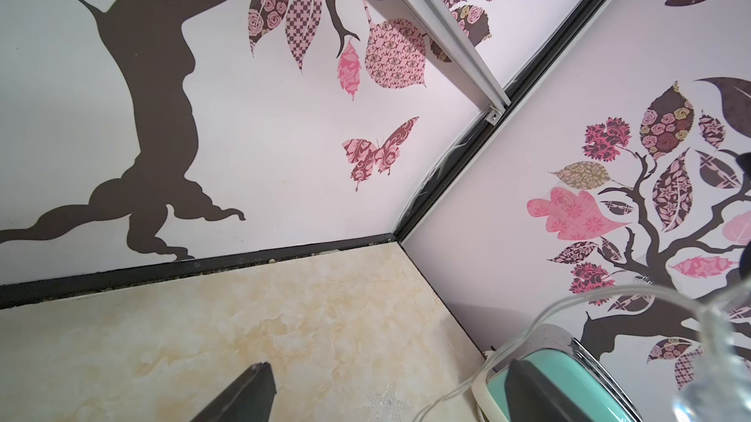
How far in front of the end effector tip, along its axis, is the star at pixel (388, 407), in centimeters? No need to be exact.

20 cm

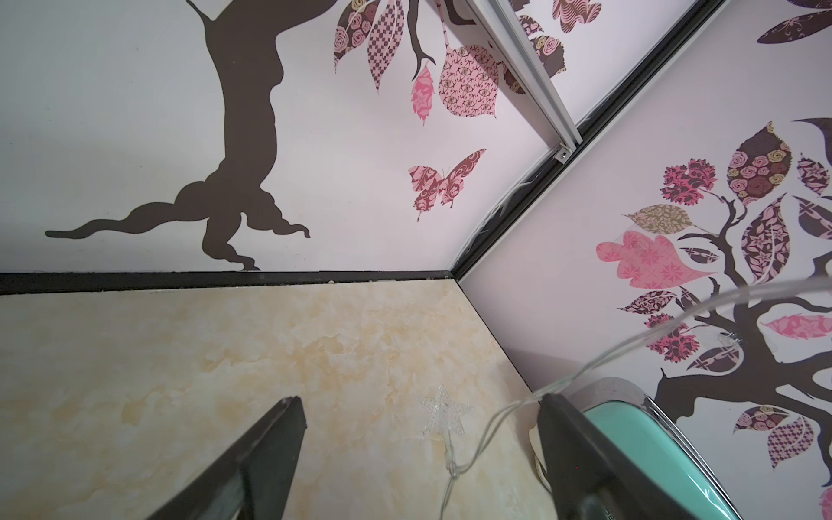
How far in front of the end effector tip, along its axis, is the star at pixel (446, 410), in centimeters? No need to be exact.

24 cm

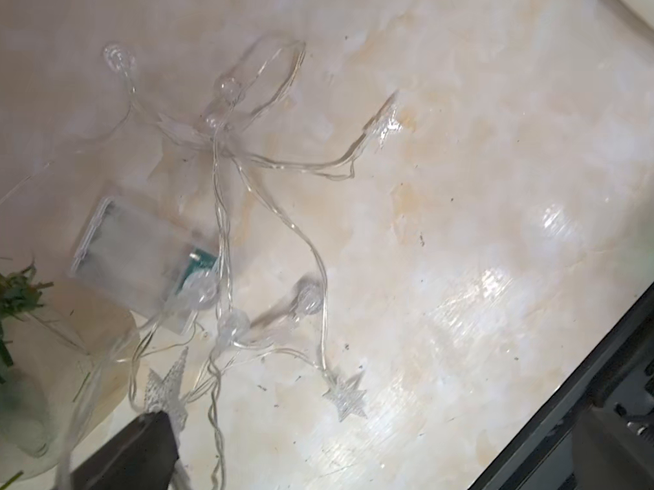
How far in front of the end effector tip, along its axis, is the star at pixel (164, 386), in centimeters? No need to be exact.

13 cm

